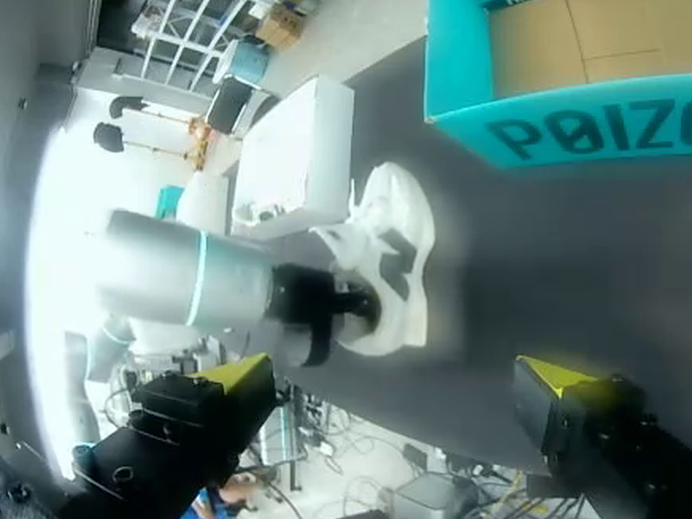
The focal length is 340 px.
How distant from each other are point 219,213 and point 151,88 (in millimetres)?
4295

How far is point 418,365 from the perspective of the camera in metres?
0.479

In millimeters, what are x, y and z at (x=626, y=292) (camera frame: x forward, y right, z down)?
(261, 291, 41)

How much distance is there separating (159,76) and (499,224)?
17.743 feet

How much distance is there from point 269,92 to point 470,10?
1488 millimetres

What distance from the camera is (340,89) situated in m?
0.636

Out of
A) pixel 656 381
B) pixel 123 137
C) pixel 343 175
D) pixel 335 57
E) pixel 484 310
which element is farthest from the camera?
pixel 123 137

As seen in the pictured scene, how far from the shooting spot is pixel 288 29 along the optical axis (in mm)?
2687

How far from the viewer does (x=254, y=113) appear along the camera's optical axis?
173.8 cm

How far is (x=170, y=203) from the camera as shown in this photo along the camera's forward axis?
1.715 m

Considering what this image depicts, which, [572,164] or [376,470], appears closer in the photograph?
[572,164]

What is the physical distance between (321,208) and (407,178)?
0.183 meters

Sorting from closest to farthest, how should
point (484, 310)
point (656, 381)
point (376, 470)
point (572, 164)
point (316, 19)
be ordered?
point (656, 381) < point (572, 164) < point (484, 310) < point (376, 470) < point (316, 19)

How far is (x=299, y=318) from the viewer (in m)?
0.375

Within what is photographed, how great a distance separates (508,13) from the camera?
0.367m

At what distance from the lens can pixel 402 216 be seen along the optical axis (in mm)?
462

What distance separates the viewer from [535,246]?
35.2cm

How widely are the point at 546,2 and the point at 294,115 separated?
56.2 cm

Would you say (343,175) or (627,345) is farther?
(343,175)

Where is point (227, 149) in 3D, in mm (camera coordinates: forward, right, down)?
(3784, -1484, -1298)

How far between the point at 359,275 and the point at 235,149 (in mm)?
3557

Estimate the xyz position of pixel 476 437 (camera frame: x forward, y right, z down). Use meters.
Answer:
(0.389, 0.169, 0.249)
